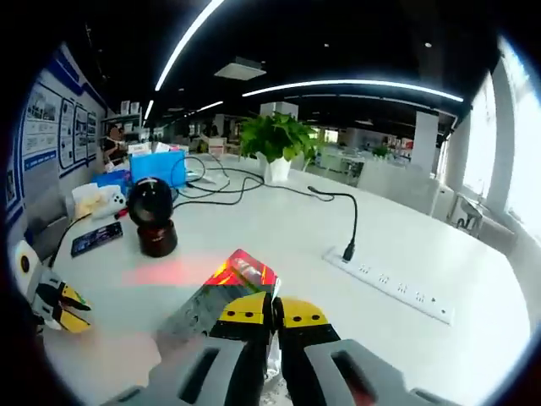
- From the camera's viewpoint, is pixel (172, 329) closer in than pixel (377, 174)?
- Yes.
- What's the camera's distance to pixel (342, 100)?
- 4.36 m.
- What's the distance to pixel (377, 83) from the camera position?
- 2.59 m.
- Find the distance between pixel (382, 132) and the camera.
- 4.21 m.
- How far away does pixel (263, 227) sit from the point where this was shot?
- 0.41 m.
